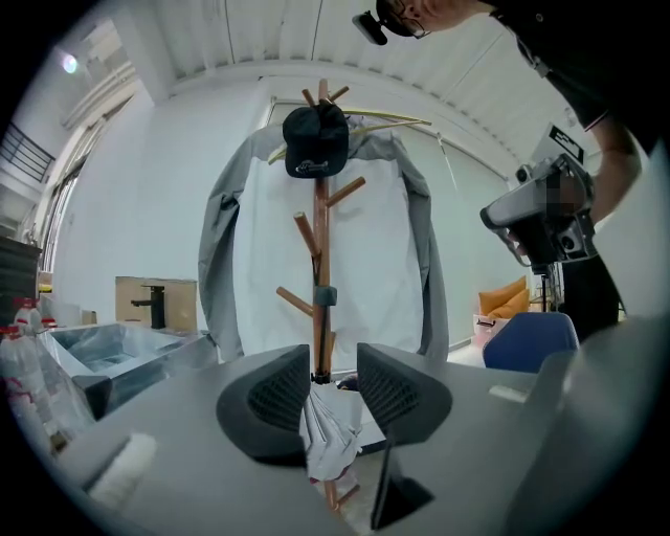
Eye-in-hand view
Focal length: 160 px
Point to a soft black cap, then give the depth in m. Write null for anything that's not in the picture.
(x=315, y=137), 0.234 m
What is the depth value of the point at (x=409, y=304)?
0.302 m.
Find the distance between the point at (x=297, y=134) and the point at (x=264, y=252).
0.240 m.
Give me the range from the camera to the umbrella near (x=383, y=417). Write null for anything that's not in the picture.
null
